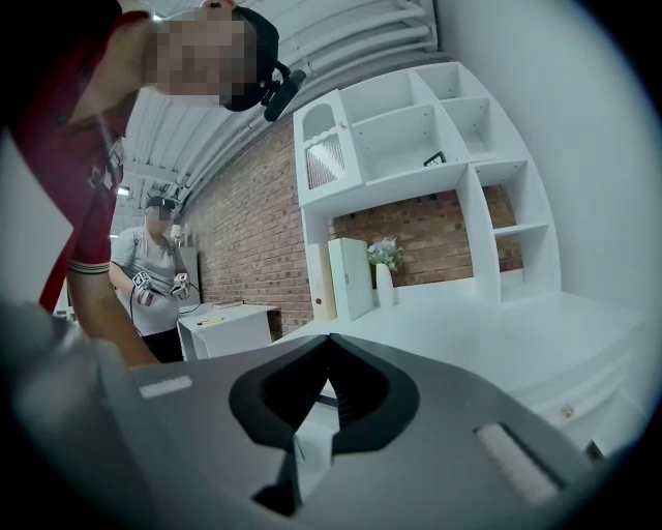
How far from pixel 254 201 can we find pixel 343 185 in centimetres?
109.5

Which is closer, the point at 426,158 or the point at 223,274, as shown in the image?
the point at 426,158

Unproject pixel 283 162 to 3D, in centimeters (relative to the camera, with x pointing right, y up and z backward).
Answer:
(-40.9, 83.9, -117.6)

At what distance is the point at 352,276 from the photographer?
617 millimetres

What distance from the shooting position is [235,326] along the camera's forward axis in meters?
0.821

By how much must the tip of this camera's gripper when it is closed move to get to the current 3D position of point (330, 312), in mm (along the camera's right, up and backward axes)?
(1, -161, -528)

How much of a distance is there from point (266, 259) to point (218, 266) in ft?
2.958

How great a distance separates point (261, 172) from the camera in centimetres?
130.6

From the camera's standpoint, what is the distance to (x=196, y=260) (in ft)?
6.121

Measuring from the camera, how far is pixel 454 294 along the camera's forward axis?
23.38 inches

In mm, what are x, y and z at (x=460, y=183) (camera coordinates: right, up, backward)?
(545, 326, -514)

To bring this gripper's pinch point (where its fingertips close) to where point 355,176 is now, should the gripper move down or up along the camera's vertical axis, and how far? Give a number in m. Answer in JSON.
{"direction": "up", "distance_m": 0.381}

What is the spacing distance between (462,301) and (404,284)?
304mm

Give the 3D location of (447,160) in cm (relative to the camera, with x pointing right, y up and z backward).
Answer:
(52.0, 45.0, -54.2)

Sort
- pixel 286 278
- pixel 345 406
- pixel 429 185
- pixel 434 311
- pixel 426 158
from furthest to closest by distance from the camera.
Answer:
pixel 286 278
pixel 426 158
pixel 429 185
pixel 434 311
pixel 345 406

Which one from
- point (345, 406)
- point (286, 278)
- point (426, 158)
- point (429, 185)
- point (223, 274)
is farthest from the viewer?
point (223, 274)

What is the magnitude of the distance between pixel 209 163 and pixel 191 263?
1.399 metres

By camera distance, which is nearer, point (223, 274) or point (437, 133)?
point (437, 133)

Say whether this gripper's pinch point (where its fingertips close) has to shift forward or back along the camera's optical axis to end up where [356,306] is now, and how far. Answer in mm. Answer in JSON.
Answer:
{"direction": "forward", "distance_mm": 510}

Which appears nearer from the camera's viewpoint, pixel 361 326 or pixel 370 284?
pixel 361 326

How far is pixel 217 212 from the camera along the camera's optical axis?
66.04 inches

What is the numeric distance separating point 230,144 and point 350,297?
2.061 m

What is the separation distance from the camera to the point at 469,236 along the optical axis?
0.558m

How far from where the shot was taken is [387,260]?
695 mm

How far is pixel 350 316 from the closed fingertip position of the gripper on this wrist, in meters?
0.501

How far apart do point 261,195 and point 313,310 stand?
117.4 cm

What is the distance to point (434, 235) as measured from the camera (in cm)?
71.1
